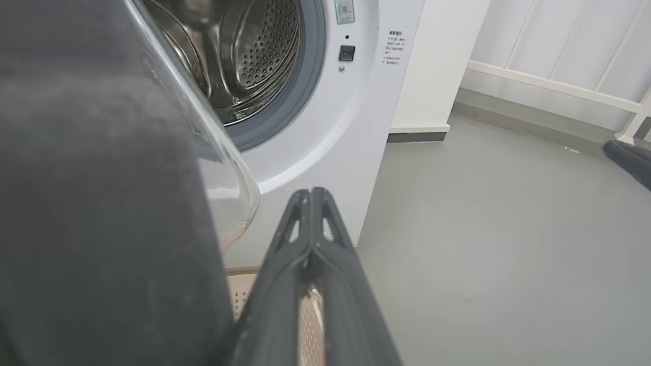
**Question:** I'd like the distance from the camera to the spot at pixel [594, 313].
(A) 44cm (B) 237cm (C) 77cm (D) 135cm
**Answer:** C

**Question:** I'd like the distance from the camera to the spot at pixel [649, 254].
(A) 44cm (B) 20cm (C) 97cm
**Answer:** C

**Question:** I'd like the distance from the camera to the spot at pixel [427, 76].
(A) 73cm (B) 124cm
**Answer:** B

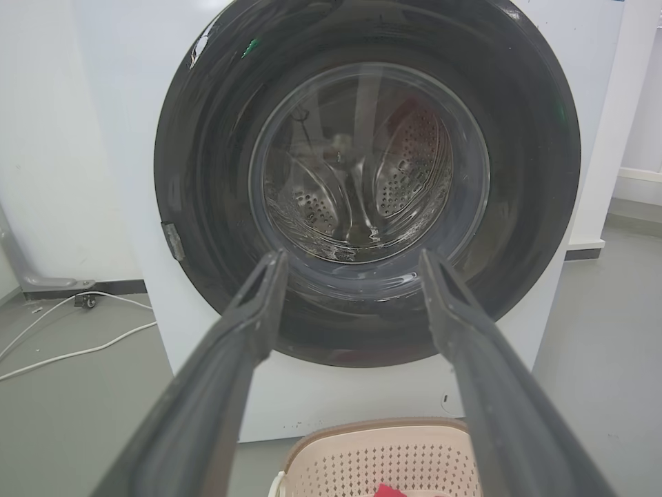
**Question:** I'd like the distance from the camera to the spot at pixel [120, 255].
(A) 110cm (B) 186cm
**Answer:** A

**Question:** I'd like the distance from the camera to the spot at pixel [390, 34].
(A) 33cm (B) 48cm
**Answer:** A

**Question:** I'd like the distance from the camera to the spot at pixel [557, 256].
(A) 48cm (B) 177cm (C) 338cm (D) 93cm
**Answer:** A

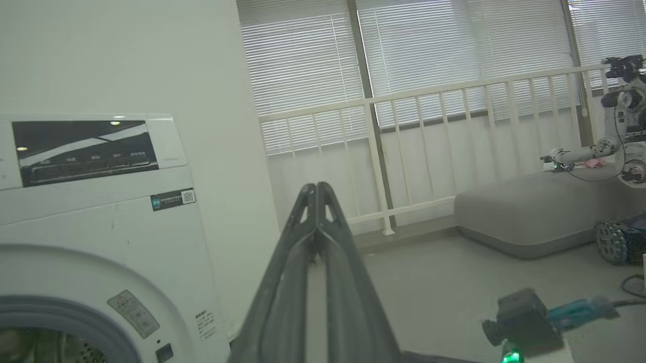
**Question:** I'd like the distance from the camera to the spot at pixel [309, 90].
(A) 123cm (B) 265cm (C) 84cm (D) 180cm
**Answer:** D

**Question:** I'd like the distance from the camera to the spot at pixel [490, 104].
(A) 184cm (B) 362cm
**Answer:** A

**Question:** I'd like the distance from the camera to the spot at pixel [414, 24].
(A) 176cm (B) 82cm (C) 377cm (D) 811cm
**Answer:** A

